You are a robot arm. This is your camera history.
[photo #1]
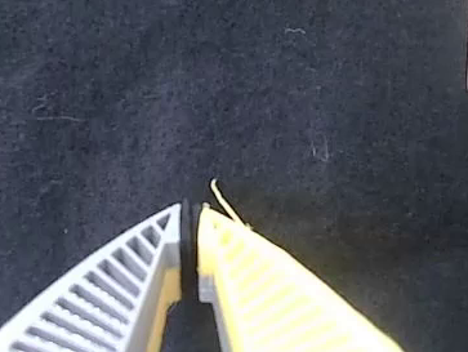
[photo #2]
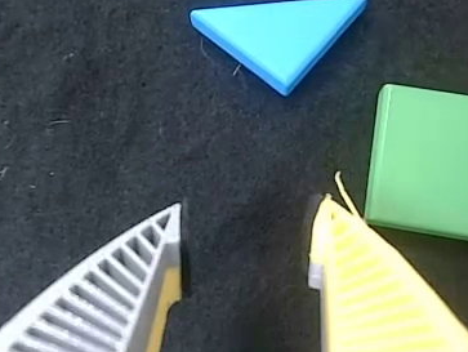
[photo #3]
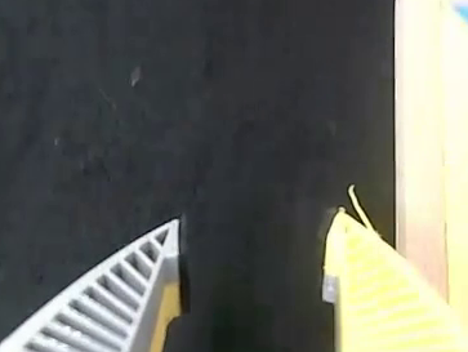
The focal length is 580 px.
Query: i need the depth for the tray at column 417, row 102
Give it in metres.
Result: 0.16m.
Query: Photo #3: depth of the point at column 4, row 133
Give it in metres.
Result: 0.17m.
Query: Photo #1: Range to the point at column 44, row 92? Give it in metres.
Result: 0.14m.
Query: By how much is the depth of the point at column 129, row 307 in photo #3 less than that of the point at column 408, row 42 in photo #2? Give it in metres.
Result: 0.05m.
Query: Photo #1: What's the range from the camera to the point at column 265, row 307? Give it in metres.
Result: 0.10m.
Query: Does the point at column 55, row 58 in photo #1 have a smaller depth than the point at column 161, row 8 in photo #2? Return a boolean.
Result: True
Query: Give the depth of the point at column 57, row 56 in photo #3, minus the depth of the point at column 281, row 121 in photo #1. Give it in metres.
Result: 0.03m.
